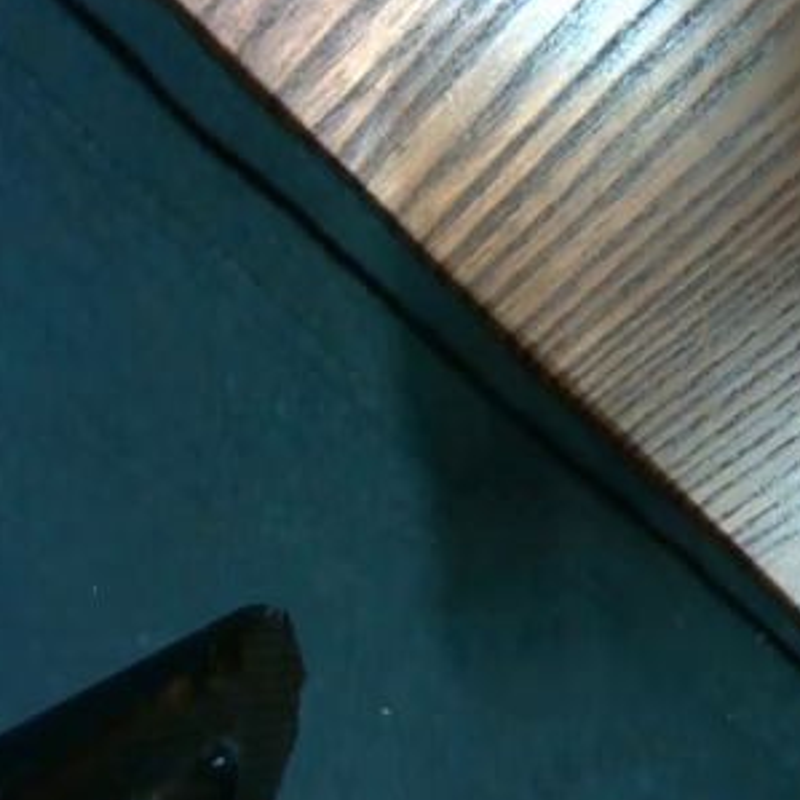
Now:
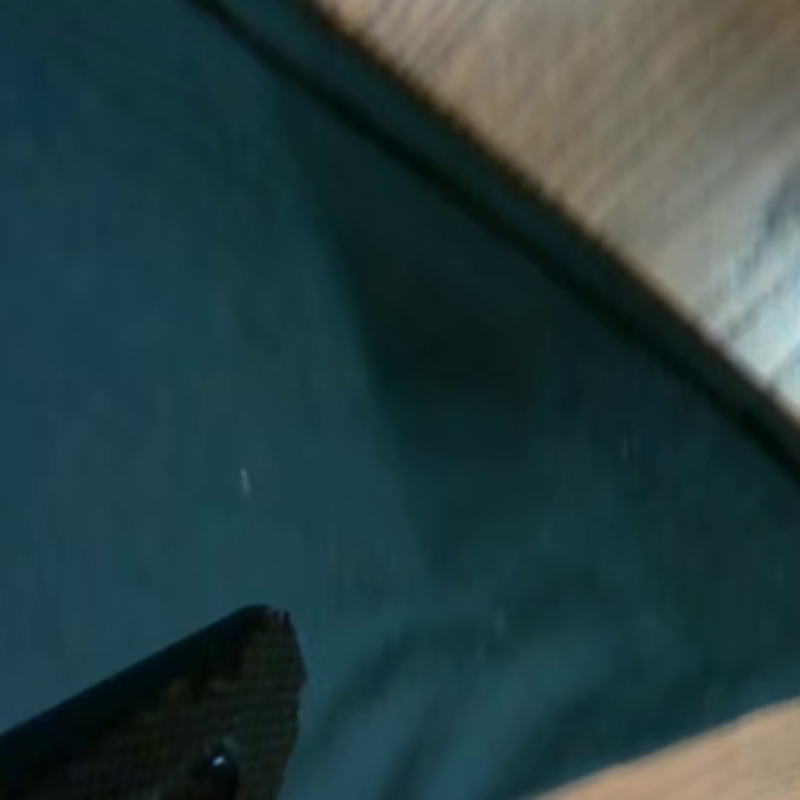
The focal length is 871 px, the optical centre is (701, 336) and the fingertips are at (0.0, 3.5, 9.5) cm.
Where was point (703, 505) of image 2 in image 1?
[792, 768]
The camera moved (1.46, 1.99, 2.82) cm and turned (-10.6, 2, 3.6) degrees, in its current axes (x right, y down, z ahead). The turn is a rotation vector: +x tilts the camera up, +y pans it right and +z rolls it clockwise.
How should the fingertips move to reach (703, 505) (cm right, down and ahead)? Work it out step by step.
In image 1: (792, 768)
Lens distortion: small
Without the rotation = (792, 768) rotated by (10.6, -2, -3.6) degrees = (776, 576)
Disparity in x = 776 - 703 = 73 px
Pixels from centre = 776 - 701 = 75 px
Depth = (focal length × move right - pixels from centre × move ahead) / disparity = (871 × 1.46 - 75 × 2.82) / 73 = (1271.66 - 211.5) / 73 = 1060.16 / 73 = 14.5 cm
Right of the camera = (x - centre x) × depth / focal length = (703 - 701) × 14.5 / 871 = 0.0 cm
Down from the camera = (y - centre y) × depth / focal length = (505 - 336) × 14.5 / 871 = 2.8 cm
From the fingertips = (right, down, depth) - fingertips = (0.0, 2.8, 14.5) - (0.0, 3.5, 9.5) = (0.0, -0.7, 5.0) cm
Would the fingertips close on that exact spot? no
